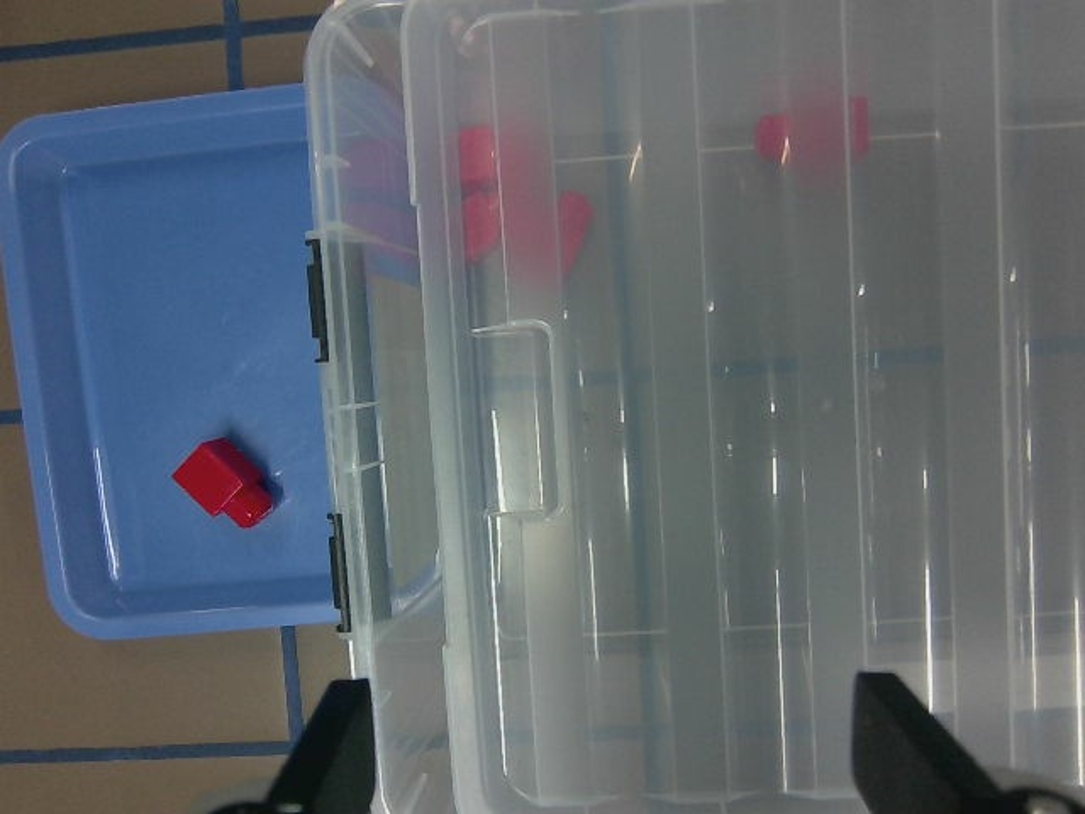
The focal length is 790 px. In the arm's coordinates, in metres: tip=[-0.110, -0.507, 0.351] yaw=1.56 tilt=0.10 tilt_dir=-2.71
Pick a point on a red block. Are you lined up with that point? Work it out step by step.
Red block: at (224, 482)
Where the gripper would land: (593, 484)
Gap right in the picture ≈ -0.228 m
Gap up in the picture ≈ 0.009 m
Picture right, in the arm's axes = (cos(yaw), sin(yaw)) = (cos(1.56), sin(1.56)) = (0.011, 1.000)
Picture up, in the arm's axes = (-sin(yaw), cos(yaw)) = (-1.000, 0.011)
Move = gap right × picture right + gap up × picture up = -0.228 × (0.011, 1.000) + 0.009 × (-1.000, 0.011) = (-0.012, -0.228) m
Target = tip + move = (-0.110, -0.507) + (-0.012, -0.228) = (-0.122, -0.735) m
Distance to move = √((-0.012)² + (-0.228)²) = 0.228 m
Lined up (within 0.02 m)? 0.228 ≥ 0.02, so no
